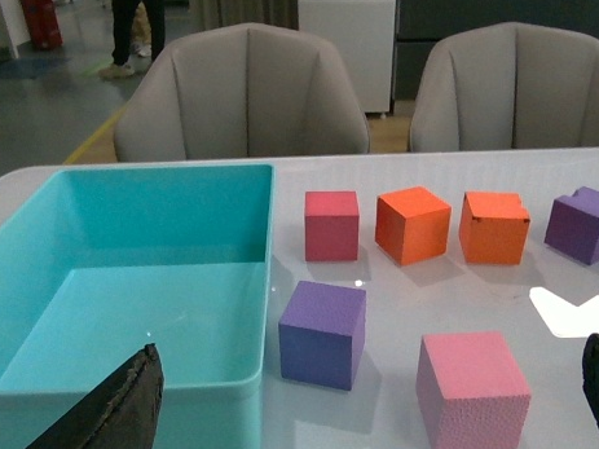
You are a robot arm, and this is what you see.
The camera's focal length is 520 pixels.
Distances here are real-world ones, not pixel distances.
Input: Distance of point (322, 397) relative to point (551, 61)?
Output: Somewhere around 35.2 inches.
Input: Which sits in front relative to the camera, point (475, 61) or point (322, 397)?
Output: Point (322, 397) is in front.
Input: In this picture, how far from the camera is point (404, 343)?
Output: 18.2 inches, roughly.
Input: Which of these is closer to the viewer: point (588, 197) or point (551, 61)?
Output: Point (588, 197).
